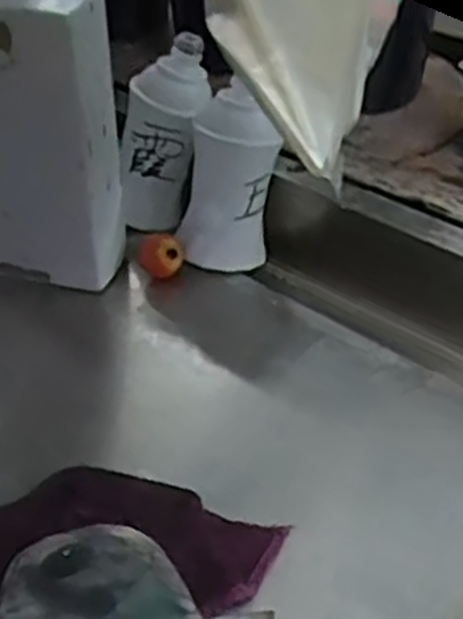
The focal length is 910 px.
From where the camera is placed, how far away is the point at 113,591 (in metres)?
0.38

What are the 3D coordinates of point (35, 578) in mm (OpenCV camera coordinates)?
(-82, 113, 370)

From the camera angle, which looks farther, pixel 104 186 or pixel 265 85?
pixel 104 186

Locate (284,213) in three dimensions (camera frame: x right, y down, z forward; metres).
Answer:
(0.033, -0.060, 0.586)

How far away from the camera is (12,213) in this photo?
0.55 meters

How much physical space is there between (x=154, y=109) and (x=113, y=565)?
1.013ft

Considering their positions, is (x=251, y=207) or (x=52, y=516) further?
(x=251, y=207)

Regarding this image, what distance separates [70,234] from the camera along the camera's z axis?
1.770 feet

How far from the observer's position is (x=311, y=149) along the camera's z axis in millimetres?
387

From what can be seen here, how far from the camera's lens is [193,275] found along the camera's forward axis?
585 millimetres

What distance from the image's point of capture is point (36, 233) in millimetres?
554

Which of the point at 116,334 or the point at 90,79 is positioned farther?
the point at 116,334

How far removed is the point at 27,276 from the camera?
580 millimetres

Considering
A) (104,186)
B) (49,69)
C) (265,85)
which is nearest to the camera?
(265,85)

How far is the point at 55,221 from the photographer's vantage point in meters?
0.54

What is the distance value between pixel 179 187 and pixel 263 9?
0.795 ft

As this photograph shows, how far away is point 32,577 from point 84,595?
2.4 cm

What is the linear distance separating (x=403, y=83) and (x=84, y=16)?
28.2cm

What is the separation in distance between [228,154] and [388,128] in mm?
158

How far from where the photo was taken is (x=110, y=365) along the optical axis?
590 millimetres

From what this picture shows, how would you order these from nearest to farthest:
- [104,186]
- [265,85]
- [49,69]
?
[265,85]
[49,69]
[104,186]

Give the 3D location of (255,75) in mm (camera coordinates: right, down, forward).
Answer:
(9, -92, 373)

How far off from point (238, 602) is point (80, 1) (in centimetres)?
31.1
